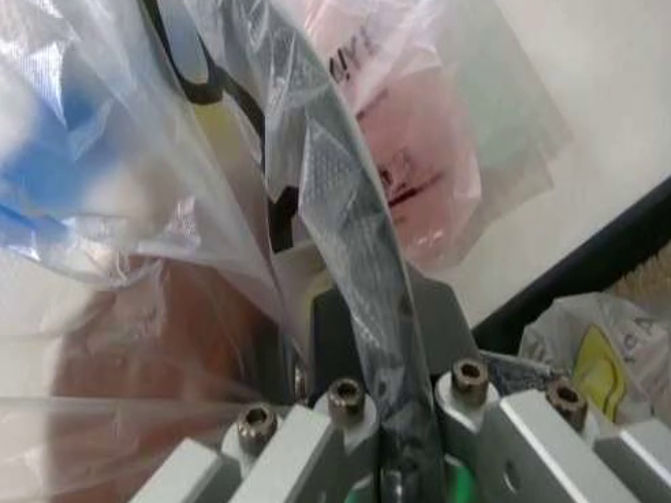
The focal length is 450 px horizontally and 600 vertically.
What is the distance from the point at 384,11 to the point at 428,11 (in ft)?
0.079

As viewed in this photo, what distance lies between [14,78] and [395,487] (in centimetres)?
14.0

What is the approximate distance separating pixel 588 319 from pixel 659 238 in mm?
109

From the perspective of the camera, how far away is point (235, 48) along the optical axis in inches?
3.89

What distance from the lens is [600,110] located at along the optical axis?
1.191ft

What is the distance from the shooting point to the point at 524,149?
0.252 meters

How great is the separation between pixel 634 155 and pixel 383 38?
0.257 meters

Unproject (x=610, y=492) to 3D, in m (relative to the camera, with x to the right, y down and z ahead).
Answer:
(0.039, 0.026, 0.063)

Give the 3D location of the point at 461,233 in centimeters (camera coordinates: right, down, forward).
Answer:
(7.9, -0.9, 28.3)

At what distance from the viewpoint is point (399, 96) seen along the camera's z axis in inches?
10.37

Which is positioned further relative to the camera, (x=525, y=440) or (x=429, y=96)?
(x=429, y=96)

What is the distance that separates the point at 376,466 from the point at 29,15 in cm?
13.0

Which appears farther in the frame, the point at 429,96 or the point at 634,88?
the point at 634,88

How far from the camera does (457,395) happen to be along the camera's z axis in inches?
3.57

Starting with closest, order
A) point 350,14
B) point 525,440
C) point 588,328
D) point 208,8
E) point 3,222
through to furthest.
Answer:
point 525,440 → point 208,8 → point 3,222 → point 350,14 → point 588,328

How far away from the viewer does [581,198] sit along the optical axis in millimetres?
392

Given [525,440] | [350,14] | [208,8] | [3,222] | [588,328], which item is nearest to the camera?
[525,440]

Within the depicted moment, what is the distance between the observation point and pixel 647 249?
1.323ft

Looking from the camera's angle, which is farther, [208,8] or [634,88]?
[634,88]

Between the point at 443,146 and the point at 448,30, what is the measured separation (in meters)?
0.049

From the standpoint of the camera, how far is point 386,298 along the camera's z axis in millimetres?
92

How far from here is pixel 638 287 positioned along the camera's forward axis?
0.403 m

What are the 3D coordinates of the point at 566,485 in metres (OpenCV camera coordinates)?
(0.034, 0.026, 0.064)
